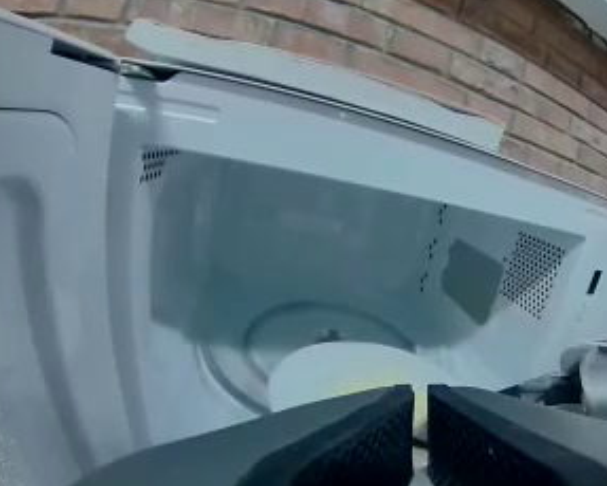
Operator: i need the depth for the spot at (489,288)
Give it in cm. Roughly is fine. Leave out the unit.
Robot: 28
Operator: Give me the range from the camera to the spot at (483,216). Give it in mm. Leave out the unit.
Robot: 306
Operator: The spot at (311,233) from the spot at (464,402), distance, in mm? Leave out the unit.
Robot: 343
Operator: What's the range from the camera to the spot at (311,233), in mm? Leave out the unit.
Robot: 418
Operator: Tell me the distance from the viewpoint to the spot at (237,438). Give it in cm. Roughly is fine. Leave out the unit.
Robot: 8
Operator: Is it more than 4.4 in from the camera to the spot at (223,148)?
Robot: Yes
